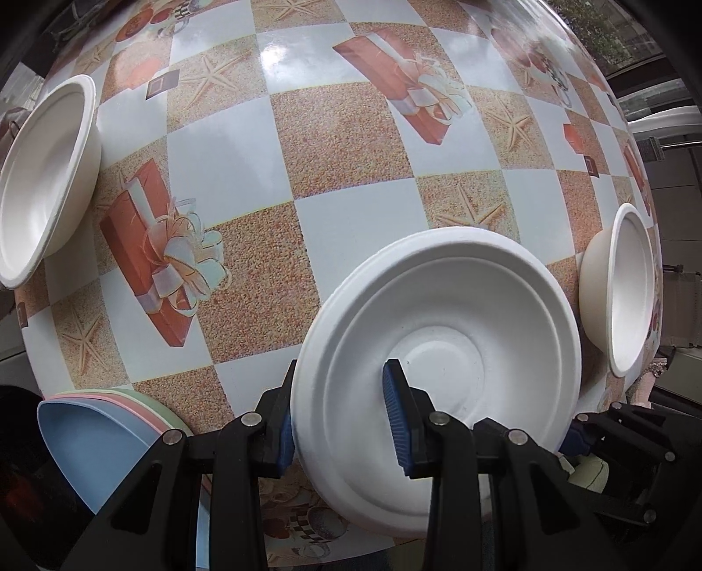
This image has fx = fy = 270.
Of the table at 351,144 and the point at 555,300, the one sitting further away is the table at 351,144.
